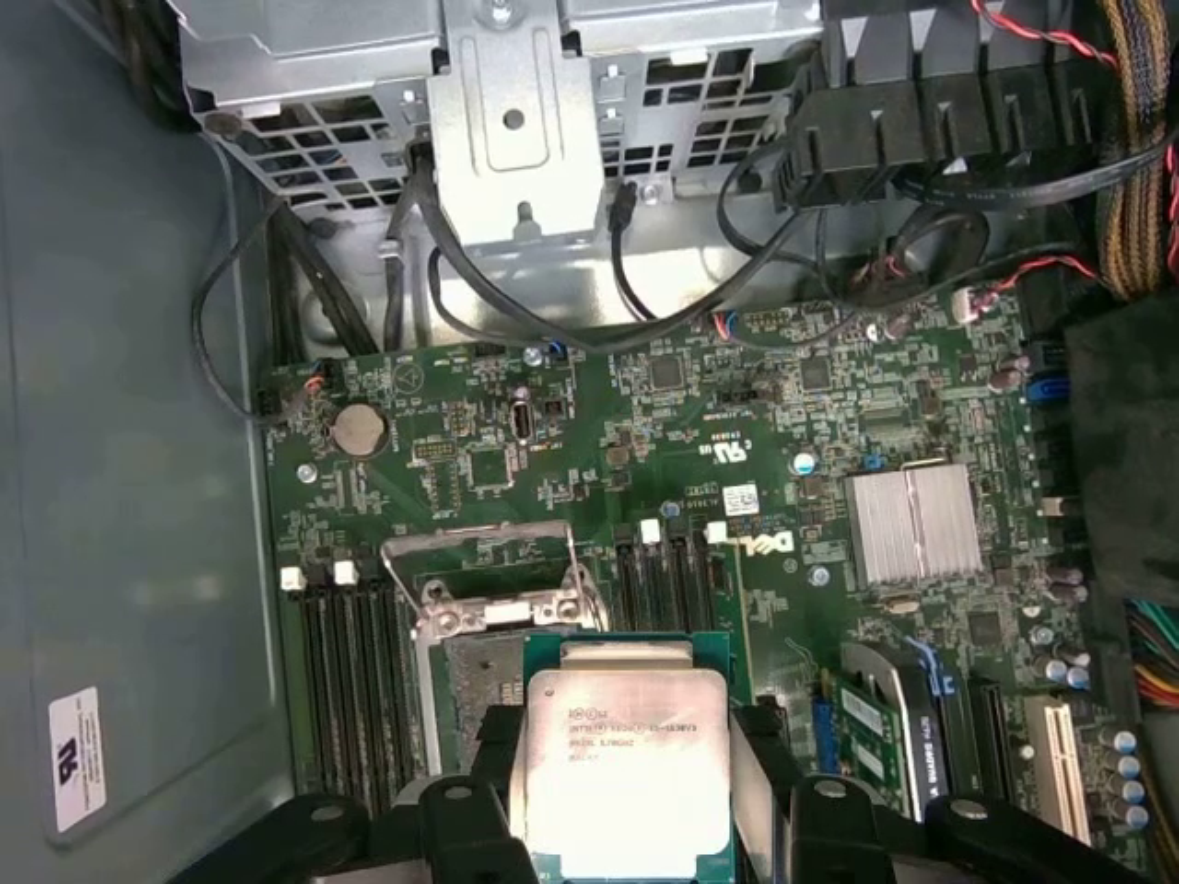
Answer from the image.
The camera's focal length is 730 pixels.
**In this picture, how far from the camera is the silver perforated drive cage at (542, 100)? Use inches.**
8 in

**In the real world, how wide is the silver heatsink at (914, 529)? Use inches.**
2 in

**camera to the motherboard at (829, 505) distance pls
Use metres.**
0.28 m

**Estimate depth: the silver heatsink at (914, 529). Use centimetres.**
27 cm

